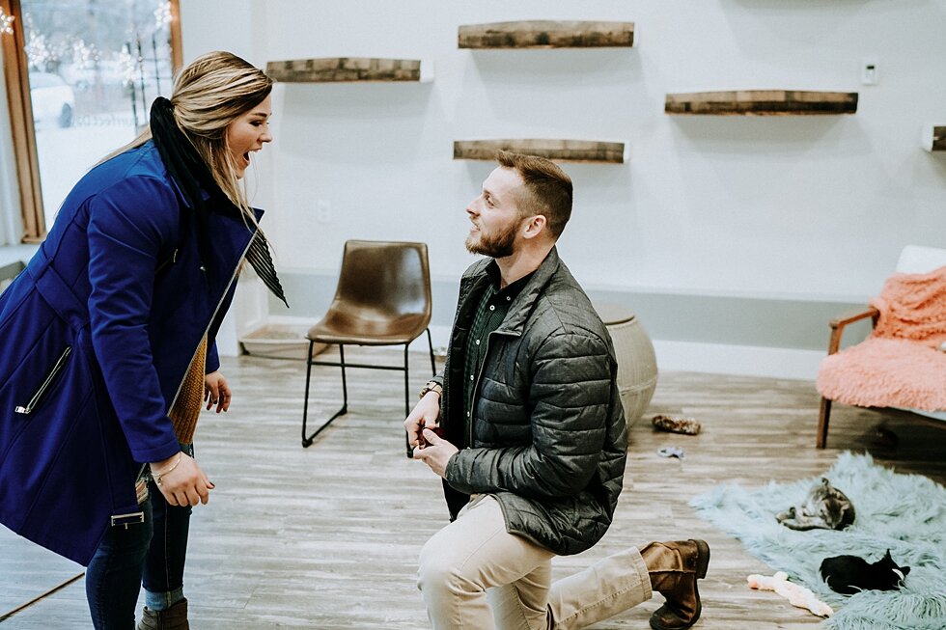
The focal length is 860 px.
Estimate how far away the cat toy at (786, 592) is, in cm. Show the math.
Opposite edges: (747, 576), (833, 612)
True span ≈ 27.0 cm
Apparent span = √((833 − 747)² + (612 − 576)²) = 93 px
Depth = focal length × true span / apparent span = 860 × 27.0 / 93 = 249.7 cm
